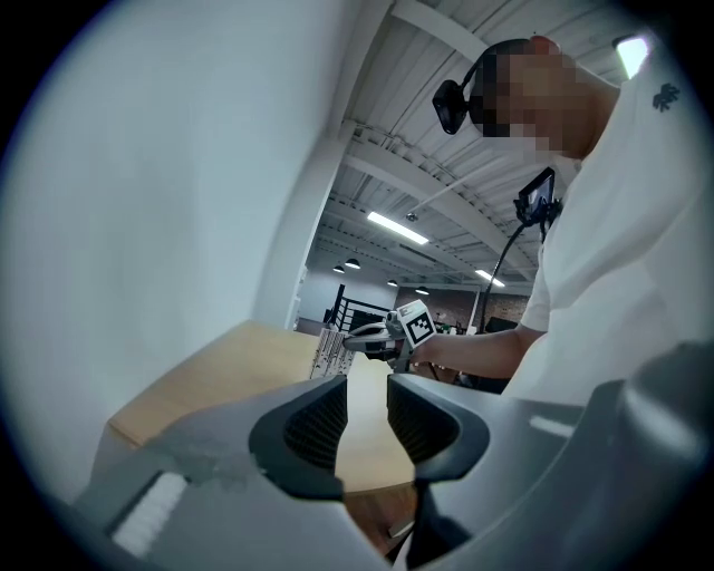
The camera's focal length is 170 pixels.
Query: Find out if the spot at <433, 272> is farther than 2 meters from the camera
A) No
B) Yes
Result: B) Yes
